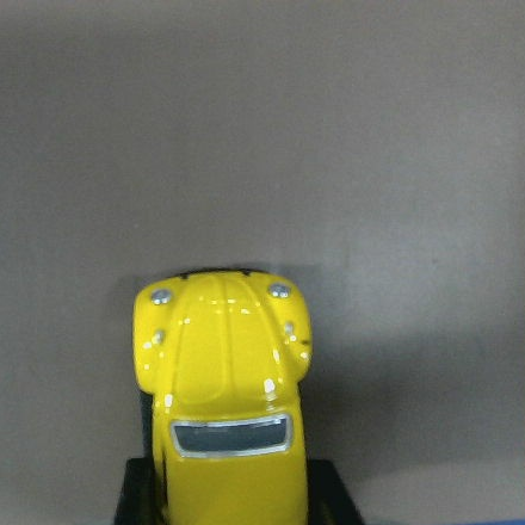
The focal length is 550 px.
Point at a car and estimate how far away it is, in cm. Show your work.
Pixel: (222, 337)
Edges: (151, 422), (300, 420)
Span in the image = sqrt((300 - 151)**2 + (422 - 420)**2) = 149 px
True span ~ 3.7 cm
Distance = focal length * true span / span in the image = 550 * 3.7 / 149 = 13.7 cm
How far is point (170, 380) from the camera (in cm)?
13.9
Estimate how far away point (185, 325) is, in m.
0.142
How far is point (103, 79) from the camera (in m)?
0.158
